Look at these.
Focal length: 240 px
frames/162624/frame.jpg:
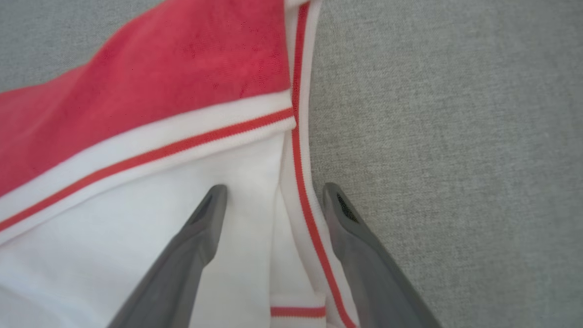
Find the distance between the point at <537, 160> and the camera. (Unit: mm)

103

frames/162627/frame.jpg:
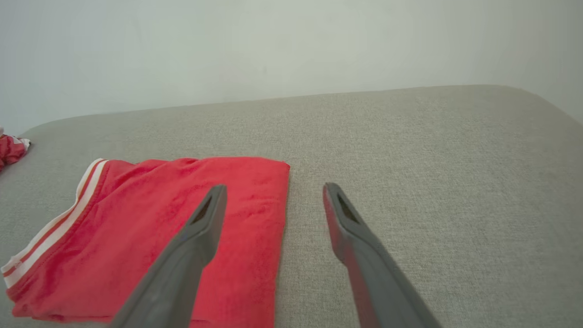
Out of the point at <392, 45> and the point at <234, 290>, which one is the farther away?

point at <392, 45>

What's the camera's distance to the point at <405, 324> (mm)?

53

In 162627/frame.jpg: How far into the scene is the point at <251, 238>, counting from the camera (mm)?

184

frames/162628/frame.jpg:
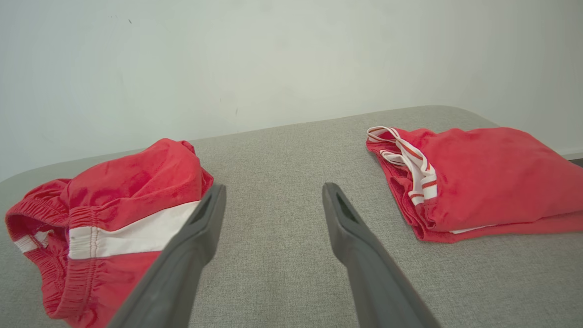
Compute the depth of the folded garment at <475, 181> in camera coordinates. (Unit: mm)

223

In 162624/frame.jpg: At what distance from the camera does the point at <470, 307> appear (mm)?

96

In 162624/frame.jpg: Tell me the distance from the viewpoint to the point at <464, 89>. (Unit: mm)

112

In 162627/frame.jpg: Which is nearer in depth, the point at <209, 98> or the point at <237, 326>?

point at <237, 326>

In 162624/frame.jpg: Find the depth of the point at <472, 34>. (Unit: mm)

118

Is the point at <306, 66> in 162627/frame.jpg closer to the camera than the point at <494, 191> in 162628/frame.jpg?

no

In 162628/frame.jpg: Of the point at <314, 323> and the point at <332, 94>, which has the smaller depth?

point at <314, 323>

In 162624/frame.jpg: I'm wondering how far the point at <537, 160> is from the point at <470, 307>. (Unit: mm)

69

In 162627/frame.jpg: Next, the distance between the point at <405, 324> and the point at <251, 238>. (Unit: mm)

145

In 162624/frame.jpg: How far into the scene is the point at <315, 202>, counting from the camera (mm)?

108

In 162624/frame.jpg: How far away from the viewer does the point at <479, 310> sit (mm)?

95

